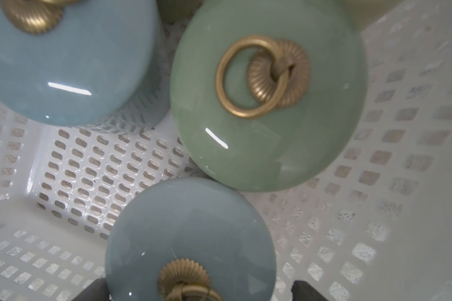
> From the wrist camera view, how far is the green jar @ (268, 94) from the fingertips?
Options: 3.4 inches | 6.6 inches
3.4 inches
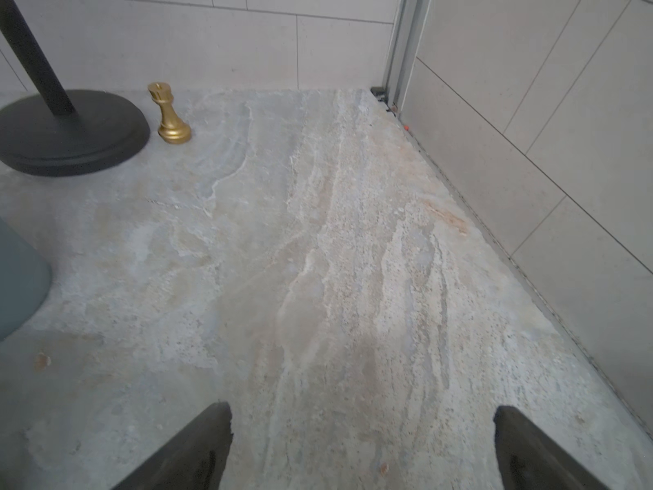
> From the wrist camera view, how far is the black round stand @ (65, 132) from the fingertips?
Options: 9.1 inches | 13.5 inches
13.5 inches
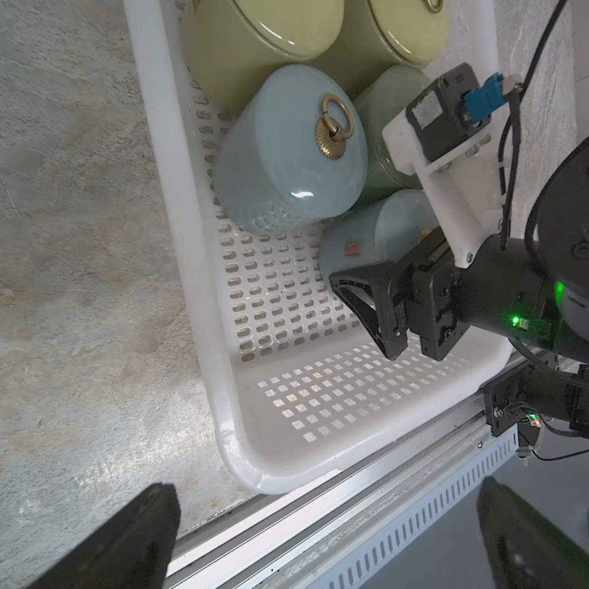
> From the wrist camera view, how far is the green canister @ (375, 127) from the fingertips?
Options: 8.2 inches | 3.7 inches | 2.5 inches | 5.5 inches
8.2 inches
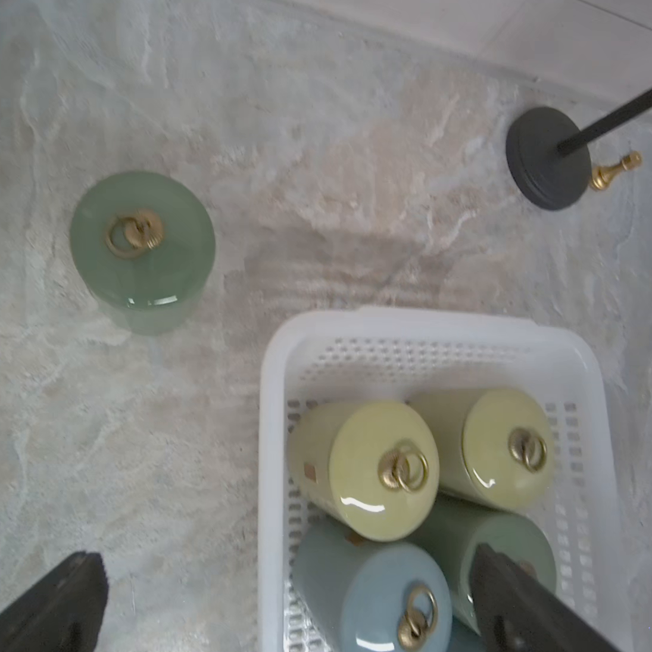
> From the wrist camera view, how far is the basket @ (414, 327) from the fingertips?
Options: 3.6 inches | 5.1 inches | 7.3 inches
7.3 inches
